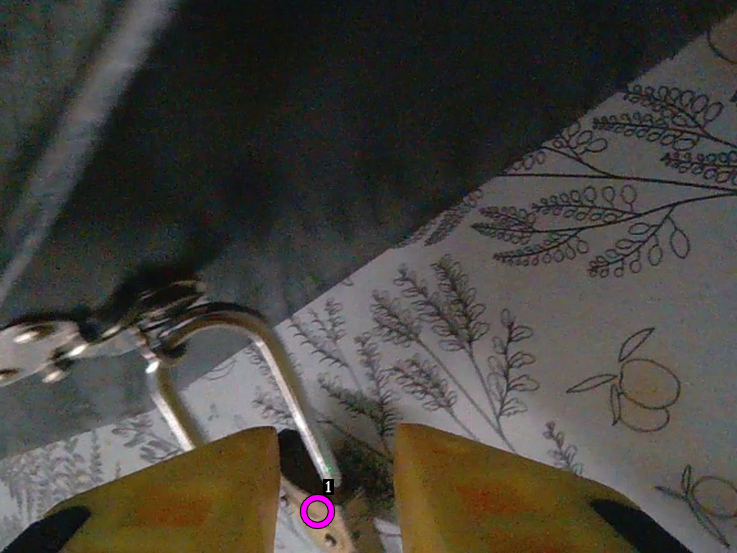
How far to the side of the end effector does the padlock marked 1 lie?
Left: 4 millimetres
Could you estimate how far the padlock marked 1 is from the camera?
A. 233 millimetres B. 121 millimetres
B
